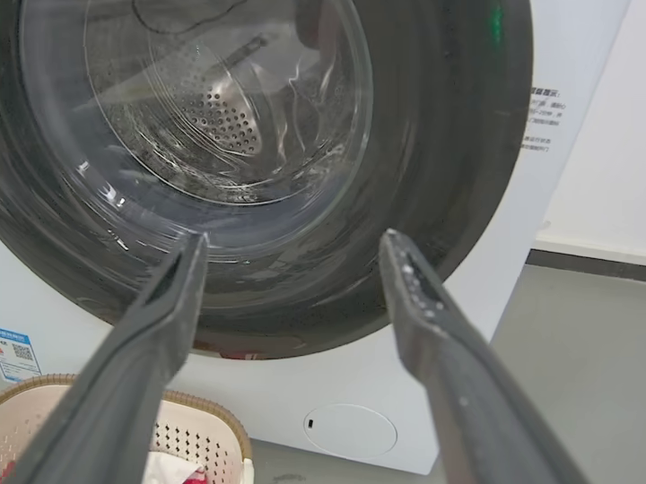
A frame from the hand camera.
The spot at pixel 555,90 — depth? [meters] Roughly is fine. 0.32 m
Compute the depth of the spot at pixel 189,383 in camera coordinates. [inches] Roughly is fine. 21 in
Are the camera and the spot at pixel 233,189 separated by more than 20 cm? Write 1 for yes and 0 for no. 1
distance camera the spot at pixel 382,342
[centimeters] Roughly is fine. 47 cm
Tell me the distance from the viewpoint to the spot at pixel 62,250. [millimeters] 413 mm
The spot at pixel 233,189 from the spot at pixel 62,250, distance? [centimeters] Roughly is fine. 18 cm
